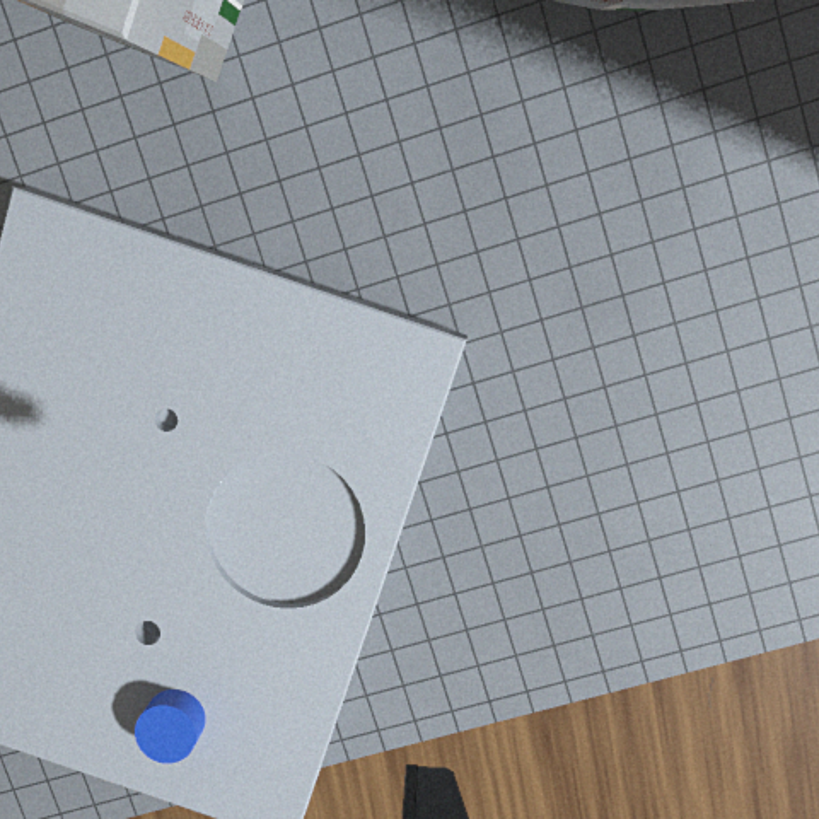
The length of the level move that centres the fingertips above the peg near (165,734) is 4.4 cm.
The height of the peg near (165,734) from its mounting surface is 0.8 cm.
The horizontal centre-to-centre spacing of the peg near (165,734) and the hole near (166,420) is 6.9 cm.
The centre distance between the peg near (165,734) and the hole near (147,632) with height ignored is 2.1 cm.
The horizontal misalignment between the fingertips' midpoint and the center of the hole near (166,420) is 3.1 cm.
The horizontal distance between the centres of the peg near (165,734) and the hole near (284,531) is 5.1 cm.
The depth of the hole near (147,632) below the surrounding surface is 0.6 cm.
